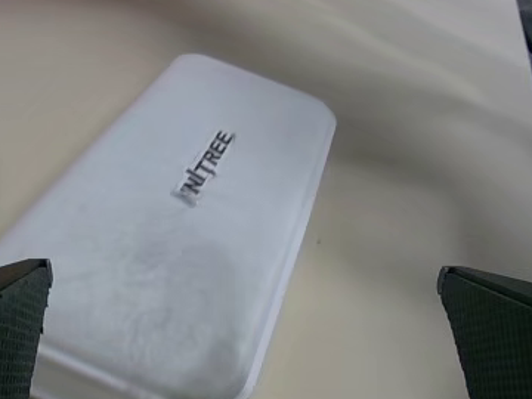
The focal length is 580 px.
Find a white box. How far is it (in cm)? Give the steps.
Pixel: (170, 229)
Edges: (42, 197), (283, 294)
Span in pixels = √((283 - 42)² + (294 - 197)²) = 260 px
Real span ≈ 7.9 cm
Depth = focal length × real span / span in pixels = 580 × 7.9 / 260 = 17.6 cm
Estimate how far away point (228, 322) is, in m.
0.157
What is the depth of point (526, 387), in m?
0.076
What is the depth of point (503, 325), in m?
0.083
